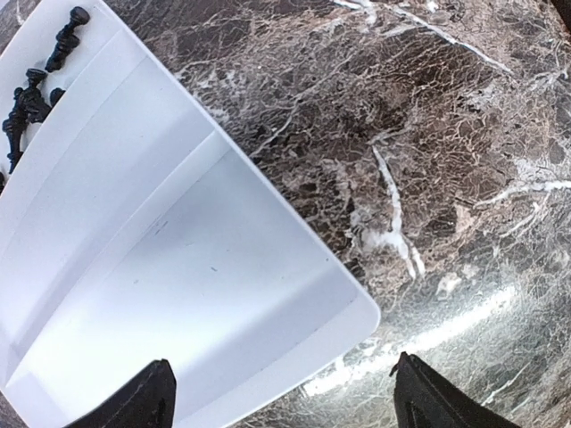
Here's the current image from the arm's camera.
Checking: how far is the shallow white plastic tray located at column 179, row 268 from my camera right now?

158mm

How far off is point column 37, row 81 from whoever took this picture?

159mm

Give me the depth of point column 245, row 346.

156mm

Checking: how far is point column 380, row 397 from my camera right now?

151mm

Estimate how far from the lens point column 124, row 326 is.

165mm

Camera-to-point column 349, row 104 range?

145mm

